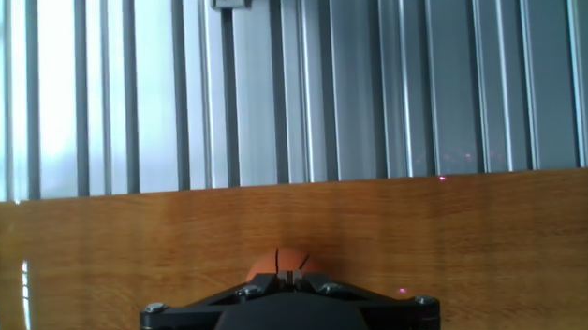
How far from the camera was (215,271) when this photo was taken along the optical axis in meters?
0.33

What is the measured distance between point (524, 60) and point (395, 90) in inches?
4.15

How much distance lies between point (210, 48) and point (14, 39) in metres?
0.16

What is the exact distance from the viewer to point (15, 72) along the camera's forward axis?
33.9 centimetres

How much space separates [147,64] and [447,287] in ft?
0.96

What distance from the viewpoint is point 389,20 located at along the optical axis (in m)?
0.34

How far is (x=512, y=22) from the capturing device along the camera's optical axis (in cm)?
33.7

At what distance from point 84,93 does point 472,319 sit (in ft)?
1.15

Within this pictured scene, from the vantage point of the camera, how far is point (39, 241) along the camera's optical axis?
329 millimetres

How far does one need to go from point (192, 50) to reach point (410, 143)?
18.9 centimetres

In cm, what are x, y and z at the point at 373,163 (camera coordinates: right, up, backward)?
(6.3, 0.1, -33.5)

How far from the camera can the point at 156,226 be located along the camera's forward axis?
330 millimetres

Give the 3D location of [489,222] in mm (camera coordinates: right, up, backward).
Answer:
(152, -44, -329)

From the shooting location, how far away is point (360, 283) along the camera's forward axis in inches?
12.90

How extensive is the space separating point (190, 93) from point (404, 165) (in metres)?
0.18

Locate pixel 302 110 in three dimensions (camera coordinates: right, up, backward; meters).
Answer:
(0.007, 0.043, -0.337)

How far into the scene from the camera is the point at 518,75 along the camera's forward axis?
33.6cm

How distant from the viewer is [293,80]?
0.34m
